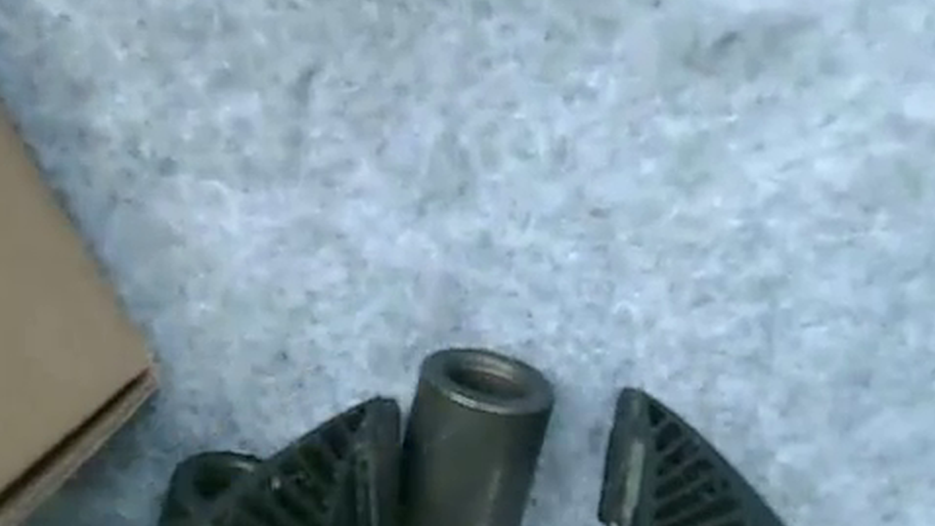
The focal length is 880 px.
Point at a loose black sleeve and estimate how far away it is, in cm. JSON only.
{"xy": [464, 489], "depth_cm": 10.8}
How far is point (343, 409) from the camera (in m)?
0.125
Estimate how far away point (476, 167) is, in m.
0.115
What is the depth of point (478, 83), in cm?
11.2
